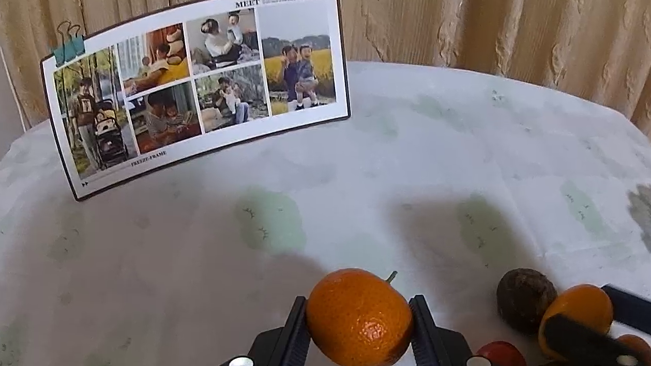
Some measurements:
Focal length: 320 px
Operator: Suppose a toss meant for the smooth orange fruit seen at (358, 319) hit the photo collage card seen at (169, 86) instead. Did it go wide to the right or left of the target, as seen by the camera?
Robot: left
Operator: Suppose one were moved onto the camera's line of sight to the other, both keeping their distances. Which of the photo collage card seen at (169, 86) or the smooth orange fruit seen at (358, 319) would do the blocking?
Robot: the smooth orange fruit
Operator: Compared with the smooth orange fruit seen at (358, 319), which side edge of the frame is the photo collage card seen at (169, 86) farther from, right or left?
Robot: right
